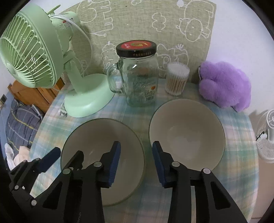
### Is the surface at column 91, row 58 farther from the camera than the jar at column 139, row 77, or is it the other way around?
A. the surface at column 91, row 58
B. the jar at column 139, row 77
A. the surface at column 91, row 58

### Is the surface at column 177, row 107 farther from the camera than the surface at column 57, row 82, or is it the other way around?
A. the surface at column 57, row 82
B. the surface at column 177, row 107
A. the surface at column 57, row 82

### Is the surface at column 46, row 123 farther from the camera than the surface at column 74, row 149, or is it the other way around?
A. the surface at column 46, row 123
B. the surface at column 74, row 149
A. the surface at column 46, row 123

### Is the surface at column 176, row 191 farther from the camera than the surface at column 74, row 146, or is it the other way around?
A. the surface at column 176, row 191
B. the surface at column 74, row 146
B. the surface at column 74, row 146

### Measure how far the jar at column 139, row 77 and the surface at column 91, row 58 are from each other.
A. 108 millimeters
B. 222 millimeters
C. 25 millimeters
D. 52 millimeters
B. 222 millimeters

### Estimate the true distance between the surface at column 177, row 107 and the surface at column 46, row 123.
A. 356 millimeters
B. 86 millimeters
C. 723 millimeters
D. 175 millimeters
A. 356 millimeters

